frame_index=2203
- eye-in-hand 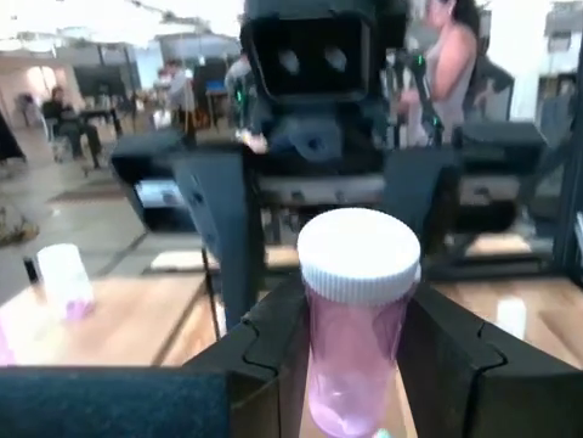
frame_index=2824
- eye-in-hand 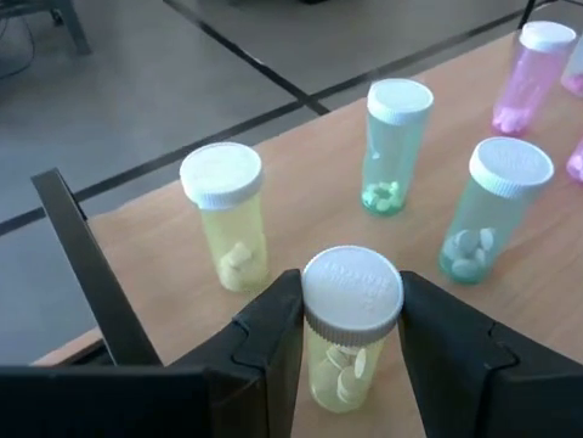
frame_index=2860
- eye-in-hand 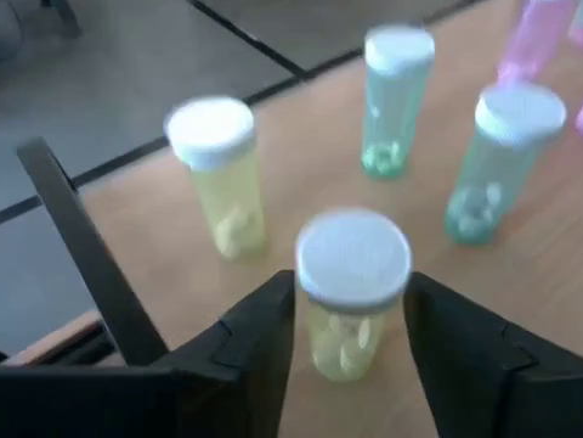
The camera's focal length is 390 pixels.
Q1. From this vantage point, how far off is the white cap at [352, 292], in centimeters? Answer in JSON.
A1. {"value_cm": 8.5}

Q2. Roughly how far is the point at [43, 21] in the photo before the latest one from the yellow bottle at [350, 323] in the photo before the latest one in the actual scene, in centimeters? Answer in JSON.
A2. {"value_cm": 349.4}

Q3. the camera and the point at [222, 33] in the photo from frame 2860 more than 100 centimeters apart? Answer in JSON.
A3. {"value": true}

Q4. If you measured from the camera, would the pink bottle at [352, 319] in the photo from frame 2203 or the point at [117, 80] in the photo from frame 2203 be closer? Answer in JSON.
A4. {"value": "pink bottle at [352, 319] in the photo from frame 2203"}

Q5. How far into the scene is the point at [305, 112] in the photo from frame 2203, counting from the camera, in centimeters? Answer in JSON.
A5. {"value_cm": 16.7}

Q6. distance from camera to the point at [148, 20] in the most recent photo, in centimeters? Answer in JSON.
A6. {"value_cm": 256.3}

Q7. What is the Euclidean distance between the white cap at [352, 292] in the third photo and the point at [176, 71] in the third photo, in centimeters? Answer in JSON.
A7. {"value_cm": 230.1}

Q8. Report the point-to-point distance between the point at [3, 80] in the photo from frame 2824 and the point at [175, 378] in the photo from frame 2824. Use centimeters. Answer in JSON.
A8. {"value_cm": 291.7}

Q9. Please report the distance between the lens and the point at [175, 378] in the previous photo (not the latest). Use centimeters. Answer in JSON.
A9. {"value_cm": 3.5}

